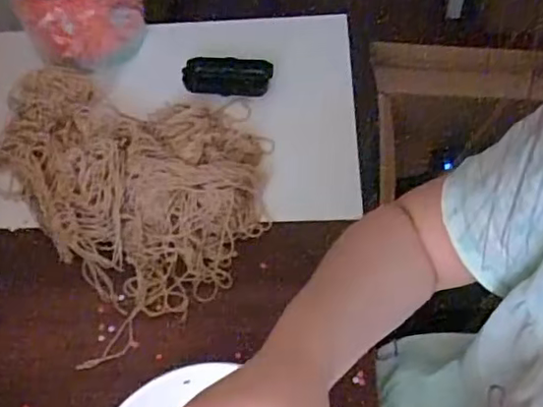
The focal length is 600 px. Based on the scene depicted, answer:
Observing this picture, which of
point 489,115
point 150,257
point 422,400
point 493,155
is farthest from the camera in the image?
point 489,115

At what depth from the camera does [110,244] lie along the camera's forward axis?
0.622m

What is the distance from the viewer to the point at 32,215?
66.2cm

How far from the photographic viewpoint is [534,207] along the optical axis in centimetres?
34.0

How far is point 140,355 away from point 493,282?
1.090ft

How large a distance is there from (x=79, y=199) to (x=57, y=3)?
0.247m

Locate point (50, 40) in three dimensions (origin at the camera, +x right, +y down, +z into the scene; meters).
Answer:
(-0.274, -0.202, 0.742)

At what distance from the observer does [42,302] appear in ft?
1.967

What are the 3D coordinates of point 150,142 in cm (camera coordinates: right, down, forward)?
(-13.3, -6.8, 66.5)

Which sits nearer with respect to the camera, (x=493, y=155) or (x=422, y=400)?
(x=493, y=155)

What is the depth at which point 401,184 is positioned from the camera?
854mm

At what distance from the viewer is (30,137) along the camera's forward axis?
0.671m

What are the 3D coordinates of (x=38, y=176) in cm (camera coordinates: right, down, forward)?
(-25.3, -2.9, 65.3)

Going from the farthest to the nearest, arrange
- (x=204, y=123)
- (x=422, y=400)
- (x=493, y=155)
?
(x=204, y=123) → (x=422, y=400) → (x=493, y=155)

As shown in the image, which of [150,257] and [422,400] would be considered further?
[150,257]

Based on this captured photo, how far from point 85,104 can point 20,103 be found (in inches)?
3.04

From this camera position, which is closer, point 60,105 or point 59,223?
point 59,223

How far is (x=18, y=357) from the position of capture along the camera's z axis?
563mm

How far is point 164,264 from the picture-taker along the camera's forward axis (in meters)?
0.604

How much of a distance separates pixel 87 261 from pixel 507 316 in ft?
1.360

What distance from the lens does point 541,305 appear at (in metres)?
0.346

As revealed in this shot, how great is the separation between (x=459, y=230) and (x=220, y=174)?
0.292 m

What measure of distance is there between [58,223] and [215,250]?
0.168 metres
